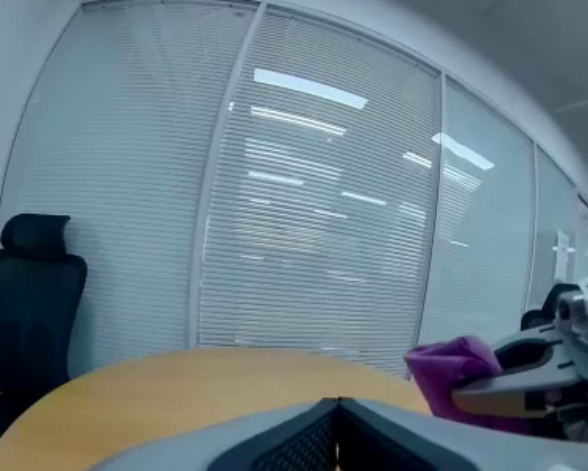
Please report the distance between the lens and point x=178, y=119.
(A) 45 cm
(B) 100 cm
(B)
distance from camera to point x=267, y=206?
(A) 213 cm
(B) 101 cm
(B)
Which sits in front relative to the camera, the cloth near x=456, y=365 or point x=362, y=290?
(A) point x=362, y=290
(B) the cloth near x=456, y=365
(B)
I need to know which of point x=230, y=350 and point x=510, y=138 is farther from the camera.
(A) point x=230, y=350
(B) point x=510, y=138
(B)
